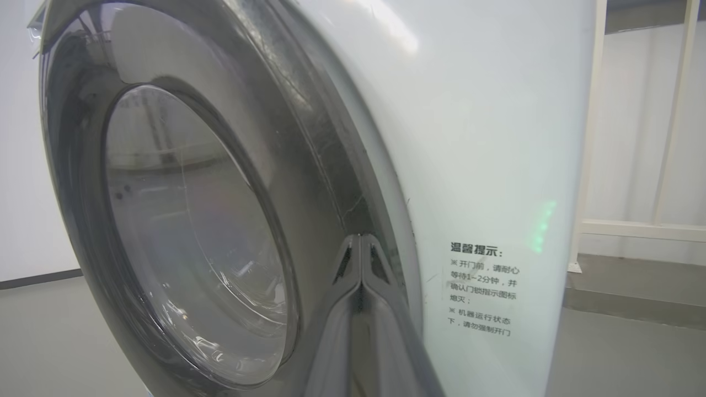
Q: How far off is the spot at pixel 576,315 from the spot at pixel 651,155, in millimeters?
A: 469 mm
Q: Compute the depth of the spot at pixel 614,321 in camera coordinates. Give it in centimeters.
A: 69.1 cm
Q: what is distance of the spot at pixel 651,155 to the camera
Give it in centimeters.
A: 67.3 cm
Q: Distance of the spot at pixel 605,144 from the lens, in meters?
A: 0.701 m
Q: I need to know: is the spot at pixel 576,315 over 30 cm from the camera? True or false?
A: True
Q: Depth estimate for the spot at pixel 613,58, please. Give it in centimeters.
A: 66.1 cm
